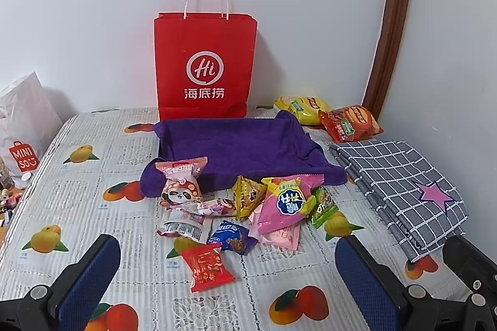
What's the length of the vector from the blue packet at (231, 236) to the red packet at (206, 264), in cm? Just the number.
7
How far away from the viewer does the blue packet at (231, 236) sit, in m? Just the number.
0.37
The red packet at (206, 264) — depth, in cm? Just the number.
31
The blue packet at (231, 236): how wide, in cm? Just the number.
6
